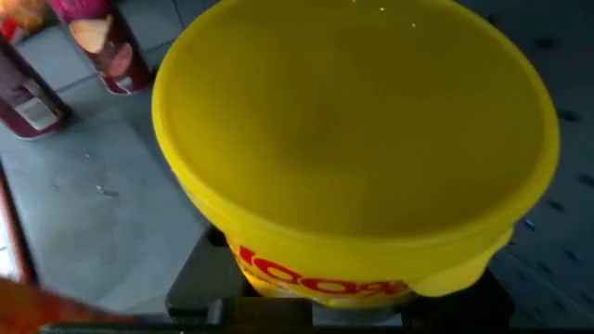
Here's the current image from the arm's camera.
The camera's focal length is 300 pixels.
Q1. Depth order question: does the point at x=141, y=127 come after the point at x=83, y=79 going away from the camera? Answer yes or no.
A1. no

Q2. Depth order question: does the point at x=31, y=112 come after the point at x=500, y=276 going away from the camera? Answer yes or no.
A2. yes

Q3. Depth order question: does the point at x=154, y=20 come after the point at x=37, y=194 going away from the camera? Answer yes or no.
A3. yes

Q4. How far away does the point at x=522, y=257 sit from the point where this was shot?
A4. 21.1 cm

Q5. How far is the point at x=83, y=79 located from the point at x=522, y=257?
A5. 54.7 cm

